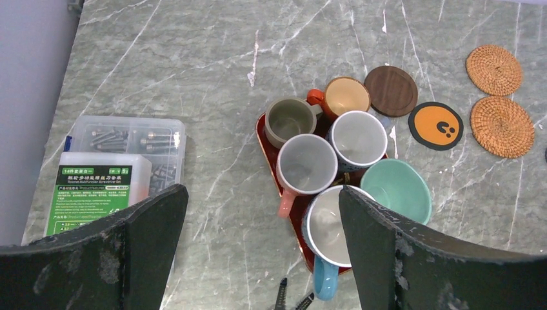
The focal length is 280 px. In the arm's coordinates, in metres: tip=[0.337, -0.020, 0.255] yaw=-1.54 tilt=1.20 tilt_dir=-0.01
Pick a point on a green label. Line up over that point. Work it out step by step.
Green label: pixel (89, 194)
Spot straight below the gripper: (249, 224)
Error right in the image: about -0.169 m
Error up in the image: about 0.019 m
Image right, in the arm's axes = (cos(yaw), sin(yaw)) = (cos(-1.54), sin(-1.54)) = (0.031, -1.000)
Image up, in the arm's axes = (-sin(yaw), cos(yaw)) = (1.000, 0.031)
Move = error right * image right + error up * image up = -0.169 * (0.031, -1.000) + 0.019 * (1.000, 0.031) = (0.014, 0.170) m
Goal = tip + move = (0.337, -0.020) + (0.014, 0.170) = (0.351, 0.150) m
Length of the move = sqrt(0.014^2 + 0.170^2) = 0.171 m
Lined up already (within 0.02 m)? 0.171 >= 0.02, so no
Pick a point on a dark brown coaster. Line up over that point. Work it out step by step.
Dark brown coaster: pixel (390, 84)
Spot straight below the gripper: (249, 224)
Error right in the image: about 0.218 m
Error up in the image: about 0.222 m
Image right, in the arm's axes = (cos(yaw), sin(yaw)) = (cos(-1.54), sin(-1.54)) = (0.031, -1.000)
Image up, in the arm's axes = (-sin(yaw), cos(yaw)) = (1.000, 0.031)
Move = error right * image right + error up * image up = 0.218 * (0.031, -1.000) + 0.222 * (1.000, 0.031) = (0.229, -0.211) m
Goal = tip + move = (0.337, -0.020) + (0.229, -0.211) = (0.566, -0.231) m
Length of the move = sqrt(0.229^2 + (-0.211)^2) = 0.311 m
Lined up already (within 0.02 m)? 0.311 >= 0.02, so no
